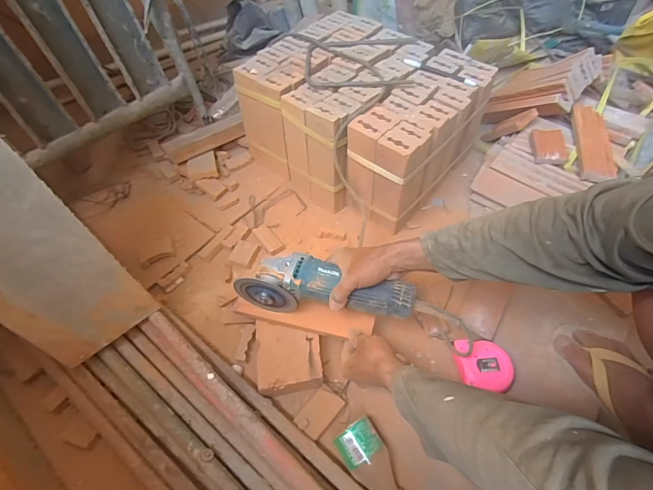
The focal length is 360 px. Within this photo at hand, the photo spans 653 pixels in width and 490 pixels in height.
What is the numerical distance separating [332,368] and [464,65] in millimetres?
639

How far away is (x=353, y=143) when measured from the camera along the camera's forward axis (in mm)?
635

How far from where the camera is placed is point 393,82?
0.659 meters

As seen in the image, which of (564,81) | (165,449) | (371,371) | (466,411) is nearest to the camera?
(466,411)

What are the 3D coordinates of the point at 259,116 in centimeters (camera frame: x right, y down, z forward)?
(-13.8, -26.8, 75.4)

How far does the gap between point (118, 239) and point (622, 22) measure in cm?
169.8

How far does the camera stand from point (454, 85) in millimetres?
669

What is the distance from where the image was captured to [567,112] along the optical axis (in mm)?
766

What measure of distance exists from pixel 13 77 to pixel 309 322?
2.153ft

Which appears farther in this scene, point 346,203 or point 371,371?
point 346,203

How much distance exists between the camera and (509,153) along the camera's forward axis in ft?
2.512

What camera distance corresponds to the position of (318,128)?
2.110 feet

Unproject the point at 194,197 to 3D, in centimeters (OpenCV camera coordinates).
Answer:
(-29.7, -10.7, 83.1)

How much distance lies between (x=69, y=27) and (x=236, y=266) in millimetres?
509

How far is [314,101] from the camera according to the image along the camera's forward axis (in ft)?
2.125

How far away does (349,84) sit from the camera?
66.6 centimetres

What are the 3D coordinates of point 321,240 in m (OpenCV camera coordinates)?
(-0.010, -0.009, 0.758)

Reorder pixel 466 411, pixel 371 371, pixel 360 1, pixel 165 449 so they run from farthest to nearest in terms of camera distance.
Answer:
pixel 360 1 → pixel 165 449 → pixel 371 371 → pixel 466 411

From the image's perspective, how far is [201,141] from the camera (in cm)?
84.2

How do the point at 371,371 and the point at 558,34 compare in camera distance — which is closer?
the point at 371,371

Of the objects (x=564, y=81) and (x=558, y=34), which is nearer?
(x=564, y=81)

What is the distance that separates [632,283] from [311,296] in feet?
1.280

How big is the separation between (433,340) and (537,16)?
1.044m
